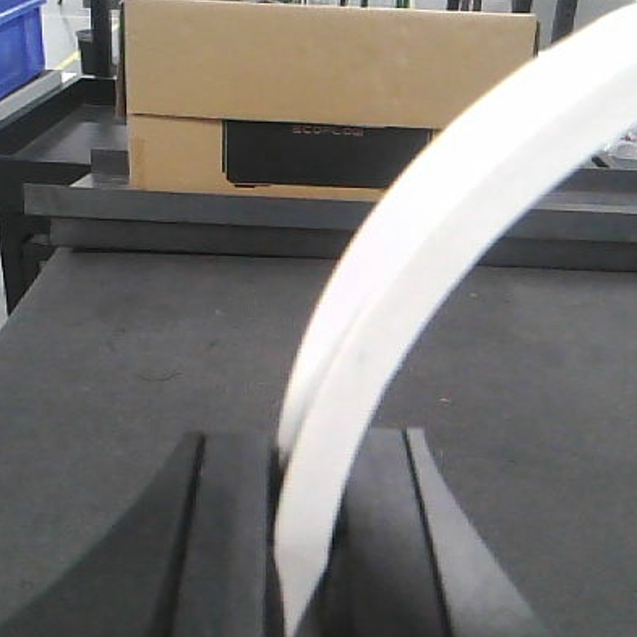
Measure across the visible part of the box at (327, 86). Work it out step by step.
Real size ≈ 21.4 cm
Endpoints: (323, 196), (331, 7)
Size in the image = √((331 − 323)² + (196 − 7)²) = 189 px
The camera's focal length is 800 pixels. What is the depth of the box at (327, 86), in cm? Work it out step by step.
Depth = focal length × real size / size in the image = 800 × 21.4 / 189 = 90.6 cm
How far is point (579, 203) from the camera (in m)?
1.164
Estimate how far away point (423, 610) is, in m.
0.075
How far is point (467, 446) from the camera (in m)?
0.652
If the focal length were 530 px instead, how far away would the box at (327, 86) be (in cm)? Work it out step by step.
Depth = focal length × real size / size in the image = 530 × 21.4 / 189 = 60.0 cm
